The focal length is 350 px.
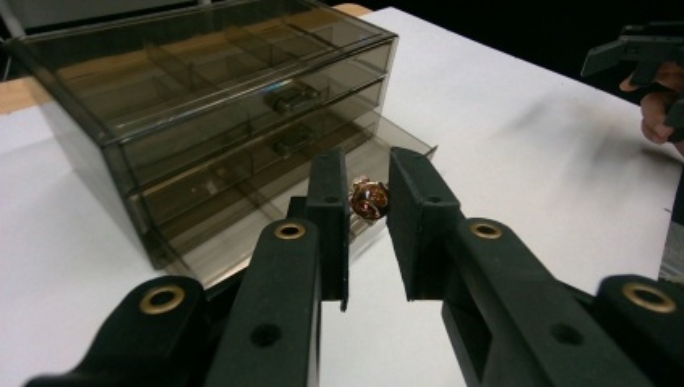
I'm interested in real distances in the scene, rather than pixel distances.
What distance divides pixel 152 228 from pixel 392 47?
22.8 centimetres

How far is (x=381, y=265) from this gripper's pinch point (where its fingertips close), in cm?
15.4

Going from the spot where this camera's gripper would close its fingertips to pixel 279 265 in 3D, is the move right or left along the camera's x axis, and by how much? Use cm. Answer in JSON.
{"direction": "left", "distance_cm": 2.2}

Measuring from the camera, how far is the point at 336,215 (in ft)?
0.273

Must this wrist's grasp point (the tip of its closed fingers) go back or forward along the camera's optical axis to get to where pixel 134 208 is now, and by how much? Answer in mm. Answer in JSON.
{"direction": "forward", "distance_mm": 76}

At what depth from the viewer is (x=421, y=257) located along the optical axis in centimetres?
8.4

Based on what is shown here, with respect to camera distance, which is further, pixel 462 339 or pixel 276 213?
pixel 276 213

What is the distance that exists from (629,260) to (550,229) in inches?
2.50

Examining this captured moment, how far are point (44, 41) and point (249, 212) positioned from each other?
167 mm

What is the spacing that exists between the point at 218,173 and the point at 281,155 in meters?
0.052

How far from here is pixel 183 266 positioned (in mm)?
211

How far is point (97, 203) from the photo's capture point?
26.3cm

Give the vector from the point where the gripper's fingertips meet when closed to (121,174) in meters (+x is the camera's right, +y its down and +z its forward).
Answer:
(-0.118, -0.011, 0.060)

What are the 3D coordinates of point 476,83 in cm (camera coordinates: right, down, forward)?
(18.5, -15.3, 48.1)

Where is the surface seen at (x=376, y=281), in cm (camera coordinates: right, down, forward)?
(2.4, 6.2, 24.7)

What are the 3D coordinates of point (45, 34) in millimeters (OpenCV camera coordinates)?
(-189, -101, 221)

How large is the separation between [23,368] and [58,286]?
0.048 m

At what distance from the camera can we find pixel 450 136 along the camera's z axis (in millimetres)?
383

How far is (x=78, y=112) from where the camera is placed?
0.170 meters

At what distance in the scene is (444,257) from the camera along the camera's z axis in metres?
0.083

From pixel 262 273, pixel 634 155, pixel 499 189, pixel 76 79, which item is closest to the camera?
pixel 262 273

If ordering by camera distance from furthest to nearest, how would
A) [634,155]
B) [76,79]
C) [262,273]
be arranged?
[634,155] > [76,79] > [262,273]

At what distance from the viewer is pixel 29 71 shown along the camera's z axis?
0.194 meters

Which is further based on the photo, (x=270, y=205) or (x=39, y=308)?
(x=270, y=205)

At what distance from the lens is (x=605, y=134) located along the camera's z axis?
16.66 inches

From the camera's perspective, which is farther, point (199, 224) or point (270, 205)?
point (270, 205)

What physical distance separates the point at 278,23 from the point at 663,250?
40.6 cm
